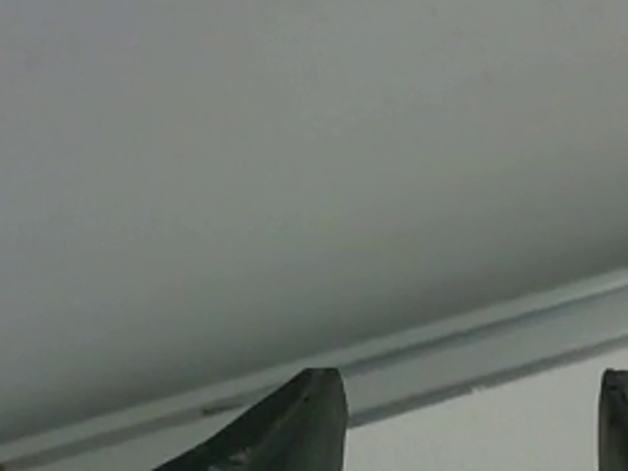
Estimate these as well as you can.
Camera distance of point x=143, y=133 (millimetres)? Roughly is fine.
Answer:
415 mm
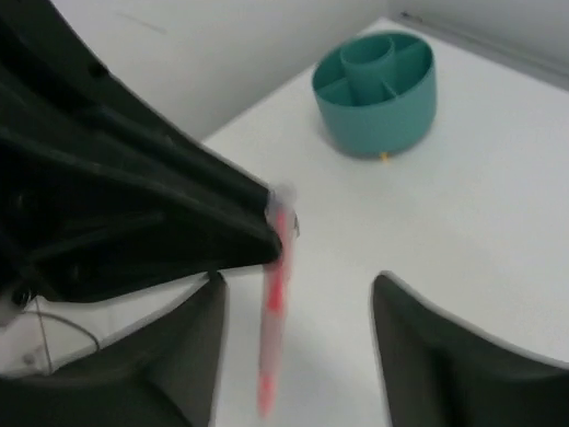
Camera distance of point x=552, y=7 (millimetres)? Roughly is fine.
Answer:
545 mm
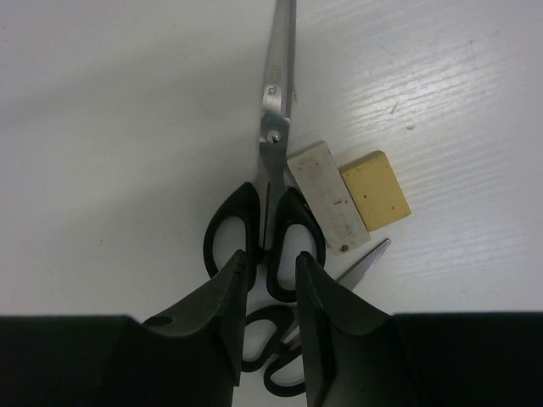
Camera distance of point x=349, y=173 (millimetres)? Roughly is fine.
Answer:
157 mm
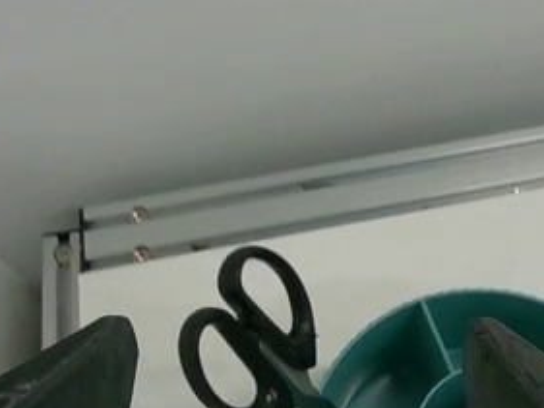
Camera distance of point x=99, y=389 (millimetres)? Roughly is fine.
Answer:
130 mm
